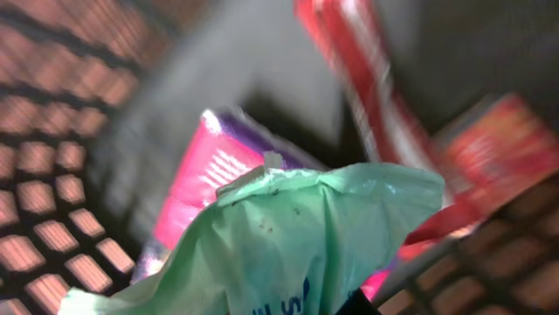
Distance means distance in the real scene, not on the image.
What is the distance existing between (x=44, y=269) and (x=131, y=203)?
0.227 feet

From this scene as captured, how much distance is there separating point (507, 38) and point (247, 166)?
0.612ft

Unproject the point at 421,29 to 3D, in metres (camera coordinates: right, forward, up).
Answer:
(0.094, 0.189, 0.087)

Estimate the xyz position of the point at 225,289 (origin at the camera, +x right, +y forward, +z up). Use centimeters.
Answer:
(-1.3, 6.3, -2.9)

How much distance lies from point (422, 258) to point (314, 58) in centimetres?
15.9

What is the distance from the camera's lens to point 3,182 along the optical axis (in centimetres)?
16.5

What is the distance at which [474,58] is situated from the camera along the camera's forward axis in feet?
0.610

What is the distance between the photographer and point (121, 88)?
19.5 cm

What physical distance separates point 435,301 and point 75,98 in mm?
253

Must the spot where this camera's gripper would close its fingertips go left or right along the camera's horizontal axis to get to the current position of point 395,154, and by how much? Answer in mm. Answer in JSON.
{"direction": "right", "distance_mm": 64}

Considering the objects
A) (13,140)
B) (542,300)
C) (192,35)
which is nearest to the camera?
(542,300)

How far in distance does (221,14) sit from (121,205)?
6.49 inches

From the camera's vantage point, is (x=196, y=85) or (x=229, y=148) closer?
(x=229, y=148)

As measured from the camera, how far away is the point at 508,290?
5.78 inches

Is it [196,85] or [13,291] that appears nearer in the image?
[13,291]

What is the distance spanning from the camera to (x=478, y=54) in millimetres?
186

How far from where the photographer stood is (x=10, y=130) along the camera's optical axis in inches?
6.16

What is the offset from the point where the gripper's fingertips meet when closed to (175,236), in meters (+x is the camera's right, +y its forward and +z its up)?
(-0.062, 0.074, -0.013)

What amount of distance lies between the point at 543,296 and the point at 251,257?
15.6 centimetres

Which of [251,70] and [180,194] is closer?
[180,194]

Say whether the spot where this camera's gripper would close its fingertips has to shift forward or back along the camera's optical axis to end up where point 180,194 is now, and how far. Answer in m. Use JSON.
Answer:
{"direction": "forward", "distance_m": 0.073}

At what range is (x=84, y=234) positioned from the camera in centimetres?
19.8

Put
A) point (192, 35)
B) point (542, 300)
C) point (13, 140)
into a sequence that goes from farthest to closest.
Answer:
point (192, 35) > point (13, 140) > point (542, 300)

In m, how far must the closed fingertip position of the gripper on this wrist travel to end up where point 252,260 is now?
0.029

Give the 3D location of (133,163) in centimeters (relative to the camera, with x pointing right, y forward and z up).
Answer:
(-11.7, 22.2, -0.4)

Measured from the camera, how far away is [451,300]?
165 mm

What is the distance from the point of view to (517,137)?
0.163 metres
